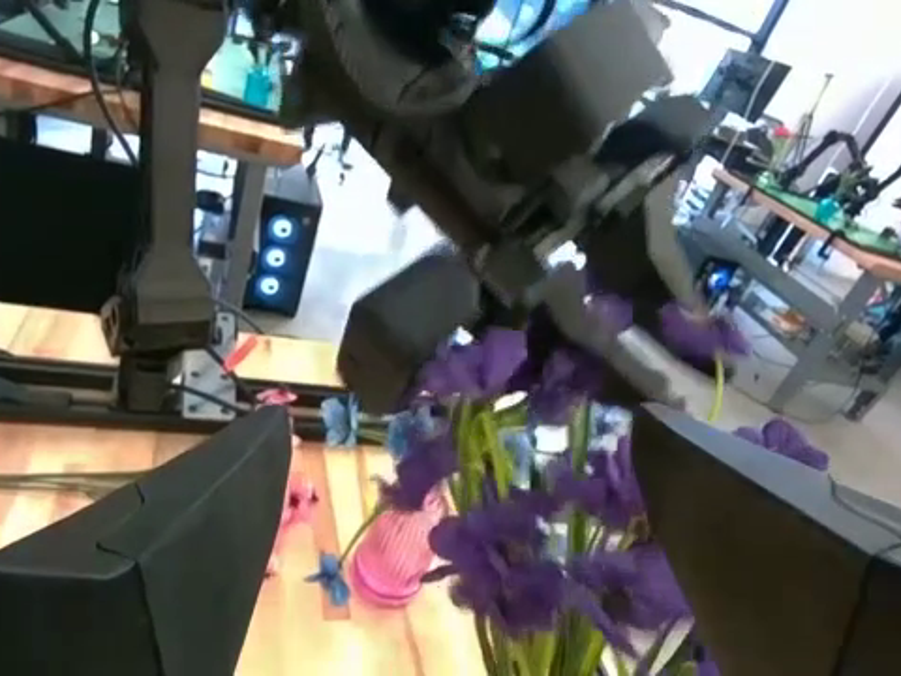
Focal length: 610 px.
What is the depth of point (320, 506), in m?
0.577
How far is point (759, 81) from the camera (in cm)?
347.6
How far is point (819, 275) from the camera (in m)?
3.129
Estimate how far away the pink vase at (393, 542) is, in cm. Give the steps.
Actual size ≈ 5.8 cm
Endpoints: (369, 530), (433, 562)
Size in pixels = √((433 - 369)² + (562 - 530)²) = 72 px
Depth = focal length × actual size / size in pixels = 610 × 5.8 / 72 = 49.1 cm
